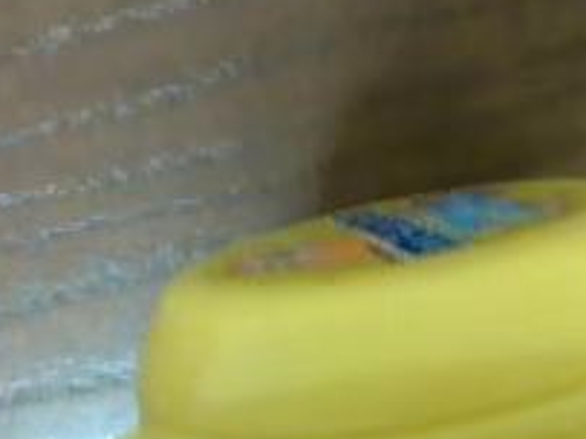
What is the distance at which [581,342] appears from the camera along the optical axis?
6.9cm

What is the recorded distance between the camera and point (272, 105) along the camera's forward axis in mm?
120

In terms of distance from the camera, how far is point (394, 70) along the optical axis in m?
0.117

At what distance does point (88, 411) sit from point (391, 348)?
0.071 m

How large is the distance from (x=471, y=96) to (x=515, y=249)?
0.046m

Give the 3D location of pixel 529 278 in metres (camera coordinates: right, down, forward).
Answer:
(0.018, 0.005, 0.071)

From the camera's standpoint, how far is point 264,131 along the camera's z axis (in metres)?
0.121

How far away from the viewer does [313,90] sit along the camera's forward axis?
119 millimetres

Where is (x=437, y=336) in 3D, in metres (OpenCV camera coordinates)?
(0.011, 0.009, 0.071)

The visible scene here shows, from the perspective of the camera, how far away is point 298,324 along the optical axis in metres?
0.075

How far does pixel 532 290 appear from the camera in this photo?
0.070m

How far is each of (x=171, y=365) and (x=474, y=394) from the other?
2.7 centimetres

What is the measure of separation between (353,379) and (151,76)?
6.3 centimetres

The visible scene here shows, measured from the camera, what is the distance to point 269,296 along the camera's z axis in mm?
79

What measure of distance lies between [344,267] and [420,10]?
0.047 meters

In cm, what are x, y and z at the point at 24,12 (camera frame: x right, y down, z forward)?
(-3.2, -2.6, 12.5)

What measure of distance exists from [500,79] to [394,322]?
52mm

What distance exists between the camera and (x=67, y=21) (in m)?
0.124

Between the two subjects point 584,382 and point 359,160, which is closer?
point 584,382
